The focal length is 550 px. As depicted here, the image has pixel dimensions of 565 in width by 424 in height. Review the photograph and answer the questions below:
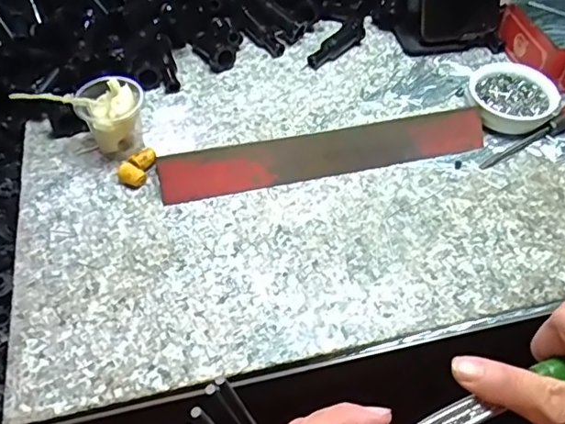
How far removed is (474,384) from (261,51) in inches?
15.76

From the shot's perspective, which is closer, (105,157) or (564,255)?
(564,255)

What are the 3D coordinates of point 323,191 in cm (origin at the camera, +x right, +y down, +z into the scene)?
(3.1, -1.6, 42.4)

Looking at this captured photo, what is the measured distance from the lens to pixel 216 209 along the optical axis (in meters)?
0.413

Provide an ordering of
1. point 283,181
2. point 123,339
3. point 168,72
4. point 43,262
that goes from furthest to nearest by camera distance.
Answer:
point 168,72, point 283,181, point 43,262, point 123,339

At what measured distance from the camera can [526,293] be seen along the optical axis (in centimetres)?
36.8

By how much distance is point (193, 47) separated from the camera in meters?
0.541

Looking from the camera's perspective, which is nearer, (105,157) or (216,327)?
(216,327)

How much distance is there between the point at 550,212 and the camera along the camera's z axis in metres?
0.413

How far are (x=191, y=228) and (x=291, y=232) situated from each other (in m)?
0.072

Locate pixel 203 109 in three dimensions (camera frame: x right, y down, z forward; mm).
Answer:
(-69, -89, 486)

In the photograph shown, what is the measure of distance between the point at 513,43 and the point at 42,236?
0.449m

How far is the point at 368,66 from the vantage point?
20.80 inches

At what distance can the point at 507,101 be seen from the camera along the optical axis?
47.9cm

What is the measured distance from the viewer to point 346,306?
1.183 feet

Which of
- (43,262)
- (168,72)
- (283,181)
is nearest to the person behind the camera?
(43,262)

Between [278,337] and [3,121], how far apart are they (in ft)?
0.981

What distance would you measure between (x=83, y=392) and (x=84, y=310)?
0.055 m

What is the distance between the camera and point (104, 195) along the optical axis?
421mm

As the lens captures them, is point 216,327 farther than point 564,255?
No

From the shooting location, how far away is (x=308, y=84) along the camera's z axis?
1.676 feet

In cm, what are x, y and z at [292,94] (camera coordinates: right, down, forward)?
(0.9, -10.7, 50.0)

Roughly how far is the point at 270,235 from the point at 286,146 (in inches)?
2.87
